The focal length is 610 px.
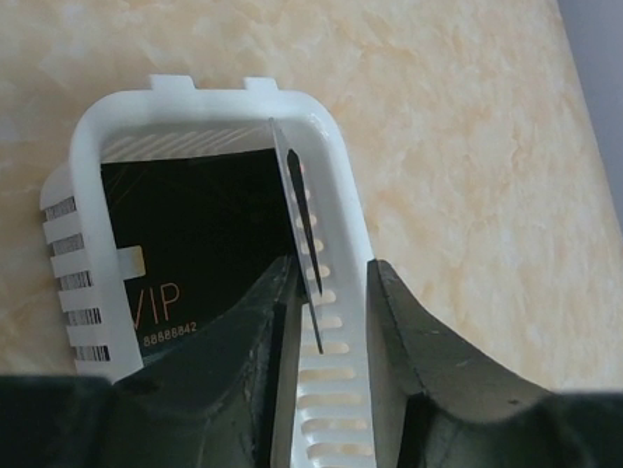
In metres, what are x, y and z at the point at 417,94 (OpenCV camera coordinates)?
(0.063, -0.082, 0.350)

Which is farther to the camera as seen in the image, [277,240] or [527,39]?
[527,39]

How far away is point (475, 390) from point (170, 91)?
0.121 metres

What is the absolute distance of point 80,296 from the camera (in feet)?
0.522

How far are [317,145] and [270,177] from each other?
0.020 m

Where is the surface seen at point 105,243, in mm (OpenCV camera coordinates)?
(-48, 2, 142)

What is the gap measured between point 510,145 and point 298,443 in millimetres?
301

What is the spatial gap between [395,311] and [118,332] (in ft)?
0.230

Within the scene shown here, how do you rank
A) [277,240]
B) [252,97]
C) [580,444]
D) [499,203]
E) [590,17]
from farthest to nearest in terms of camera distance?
[590,17]
[499,203]
[277,240]
[252,97]
[580,444]

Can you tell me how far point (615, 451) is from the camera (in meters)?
0.032

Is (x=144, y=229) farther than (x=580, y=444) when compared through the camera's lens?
Yes

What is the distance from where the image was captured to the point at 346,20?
0.304 m

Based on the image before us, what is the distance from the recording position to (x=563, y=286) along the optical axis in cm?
48.3

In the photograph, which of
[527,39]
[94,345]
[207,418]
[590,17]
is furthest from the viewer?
[590,17]

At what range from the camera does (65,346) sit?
0.574ft

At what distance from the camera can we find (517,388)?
74mm

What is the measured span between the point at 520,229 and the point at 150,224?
0.328 m

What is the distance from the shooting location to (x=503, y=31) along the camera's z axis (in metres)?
0.473

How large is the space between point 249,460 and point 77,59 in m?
0.149

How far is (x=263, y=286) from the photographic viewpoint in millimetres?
123

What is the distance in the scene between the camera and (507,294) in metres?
0.400

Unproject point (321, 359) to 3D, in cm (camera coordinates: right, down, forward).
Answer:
(0.4, 4.6, 22.9)

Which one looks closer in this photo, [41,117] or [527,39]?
[41,117]
